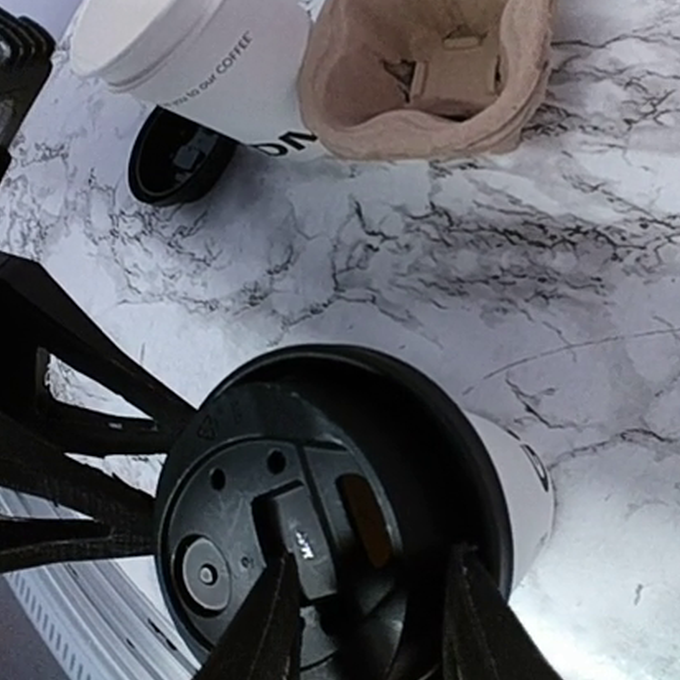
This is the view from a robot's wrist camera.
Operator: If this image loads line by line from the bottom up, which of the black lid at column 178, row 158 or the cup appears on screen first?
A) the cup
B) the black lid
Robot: B
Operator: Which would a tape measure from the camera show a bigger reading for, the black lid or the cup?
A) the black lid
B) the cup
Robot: A
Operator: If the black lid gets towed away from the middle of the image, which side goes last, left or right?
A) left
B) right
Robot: B
